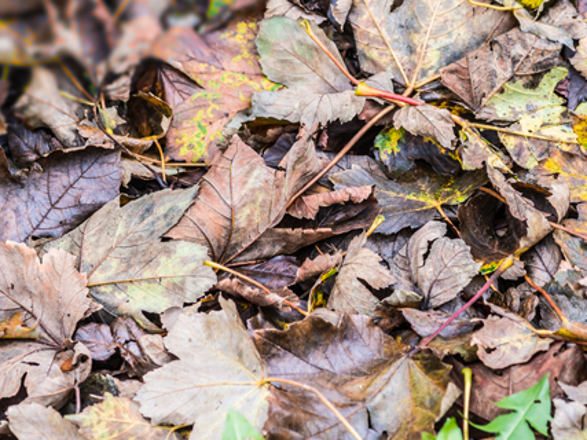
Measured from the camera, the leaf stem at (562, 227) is 34.0 centimetres away.
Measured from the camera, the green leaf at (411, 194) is 36.5 centimetres away.
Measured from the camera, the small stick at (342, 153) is 37.2 centimetres away.
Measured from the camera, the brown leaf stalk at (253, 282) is 34.3 centimetres away.
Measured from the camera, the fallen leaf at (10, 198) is 36.5 centimetres away.
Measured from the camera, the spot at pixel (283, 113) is 37.1 centimetres away.
